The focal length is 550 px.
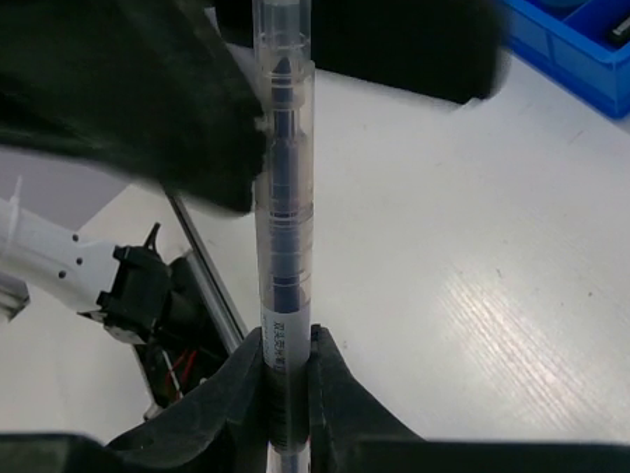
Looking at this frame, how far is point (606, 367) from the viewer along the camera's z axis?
417 mm

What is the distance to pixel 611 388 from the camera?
408 millimetres

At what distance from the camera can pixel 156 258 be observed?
557mm

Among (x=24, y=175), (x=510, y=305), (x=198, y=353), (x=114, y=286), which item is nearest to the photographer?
(x=510, y=305)

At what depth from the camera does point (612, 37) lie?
1.758ft

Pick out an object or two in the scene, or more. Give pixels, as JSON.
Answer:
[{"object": "thin silver pen", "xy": [282, 147]}]

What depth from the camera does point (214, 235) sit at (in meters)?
0.697

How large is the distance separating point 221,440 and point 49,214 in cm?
81.0

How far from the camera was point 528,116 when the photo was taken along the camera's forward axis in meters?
0.558

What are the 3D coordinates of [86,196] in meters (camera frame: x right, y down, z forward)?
(-0.334, -0.058, 0.801)

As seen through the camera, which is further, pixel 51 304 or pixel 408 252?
pixel 51 304

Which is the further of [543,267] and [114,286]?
[114,286]

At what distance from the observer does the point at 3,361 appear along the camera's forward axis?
78.3cm

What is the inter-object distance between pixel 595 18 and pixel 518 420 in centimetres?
38.0

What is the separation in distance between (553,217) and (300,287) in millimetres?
446

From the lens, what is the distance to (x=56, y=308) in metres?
0.781

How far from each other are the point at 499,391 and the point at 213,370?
300mm

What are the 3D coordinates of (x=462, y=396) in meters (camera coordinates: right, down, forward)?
(0.125, 0.136, 0.457)
